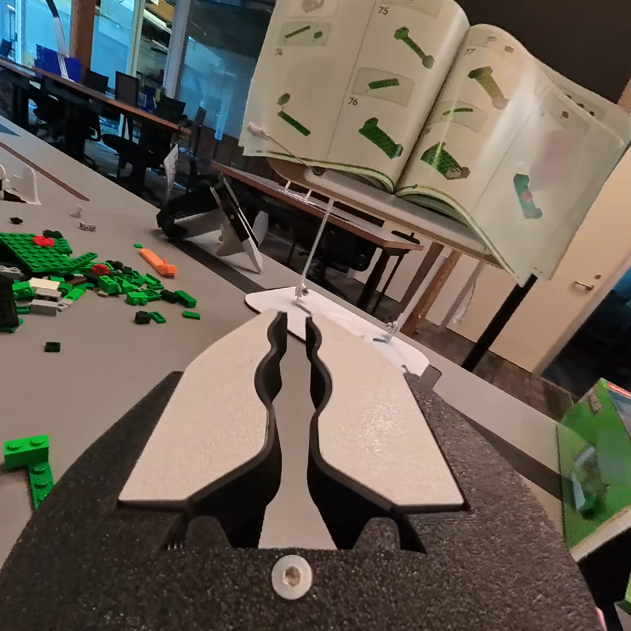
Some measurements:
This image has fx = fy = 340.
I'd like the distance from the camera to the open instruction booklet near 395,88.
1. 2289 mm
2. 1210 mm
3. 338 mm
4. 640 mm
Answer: 3. 338 mm
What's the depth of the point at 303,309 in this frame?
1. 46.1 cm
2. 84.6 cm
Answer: 1. 46.1 cm
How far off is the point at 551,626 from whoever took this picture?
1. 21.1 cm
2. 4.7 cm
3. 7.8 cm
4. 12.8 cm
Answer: 2. 4.7 cm
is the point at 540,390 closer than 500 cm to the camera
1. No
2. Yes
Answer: 2. Yes
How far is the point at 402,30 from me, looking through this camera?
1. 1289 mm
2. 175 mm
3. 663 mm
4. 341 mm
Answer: 4. 341 mm
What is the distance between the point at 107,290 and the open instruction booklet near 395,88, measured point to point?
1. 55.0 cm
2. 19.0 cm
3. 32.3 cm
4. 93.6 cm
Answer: 3. 32.3 cm
